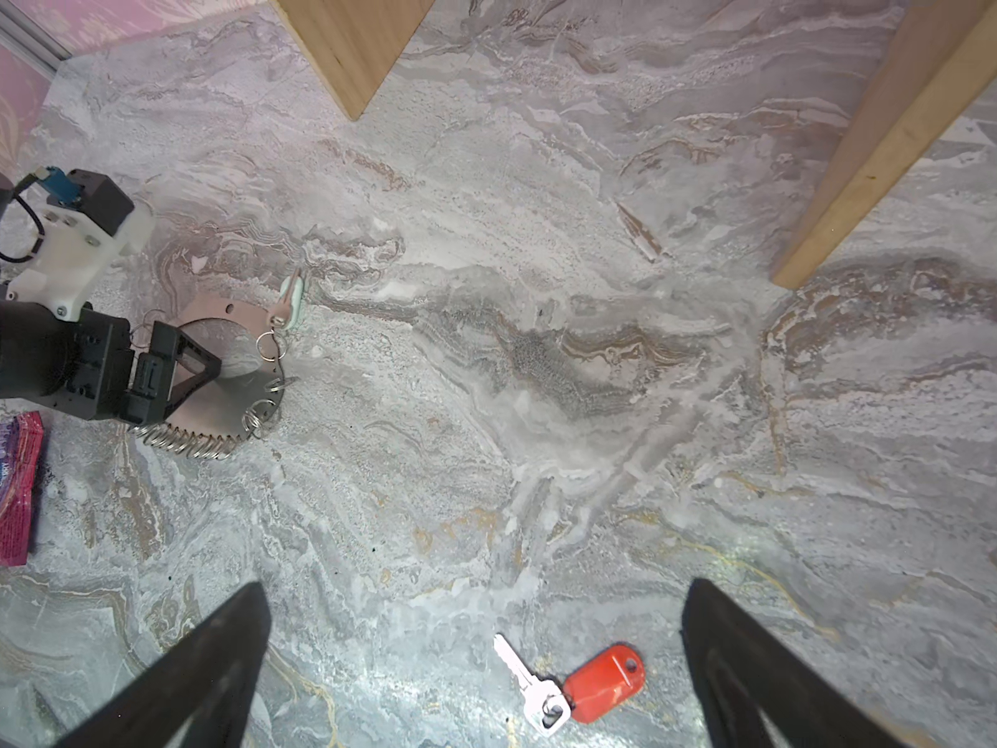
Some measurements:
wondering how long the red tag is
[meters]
0.045 metres
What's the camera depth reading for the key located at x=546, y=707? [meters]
0.236 metres
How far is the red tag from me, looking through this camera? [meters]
0.229 metres
